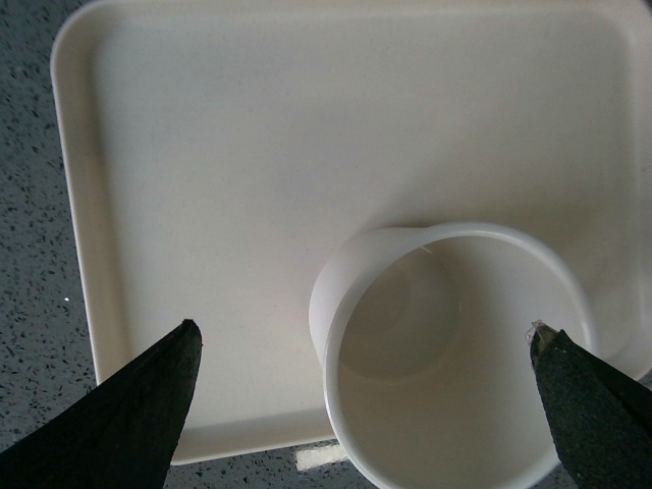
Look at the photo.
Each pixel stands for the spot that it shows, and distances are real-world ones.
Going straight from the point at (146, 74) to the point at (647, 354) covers 314 mm.
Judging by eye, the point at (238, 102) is 201 mm from the camera.
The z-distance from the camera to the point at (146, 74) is 196 mm.
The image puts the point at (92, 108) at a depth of 190 mm.
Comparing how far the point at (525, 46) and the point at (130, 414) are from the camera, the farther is the point at (525, 46).
